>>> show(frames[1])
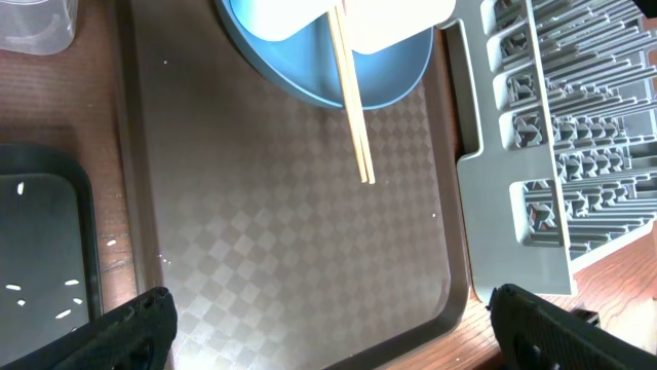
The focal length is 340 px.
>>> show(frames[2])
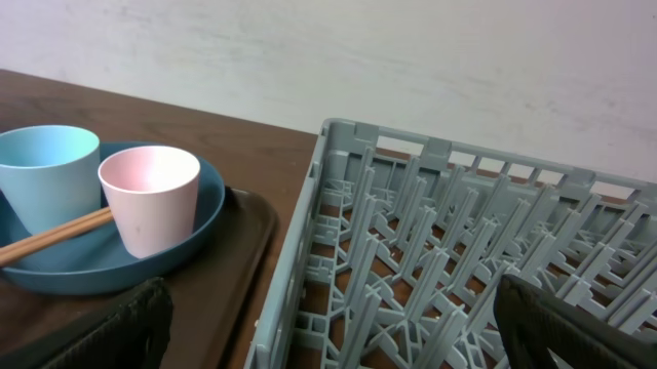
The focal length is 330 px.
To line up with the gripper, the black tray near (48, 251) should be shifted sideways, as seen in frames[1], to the right.
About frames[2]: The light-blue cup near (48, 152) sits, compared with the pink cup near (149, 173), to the left in the photo.
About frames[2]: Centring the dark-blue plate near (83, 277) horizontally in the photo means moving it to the right.
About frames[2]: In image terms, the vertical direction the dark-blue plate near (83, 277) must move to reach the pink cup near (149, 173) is up.
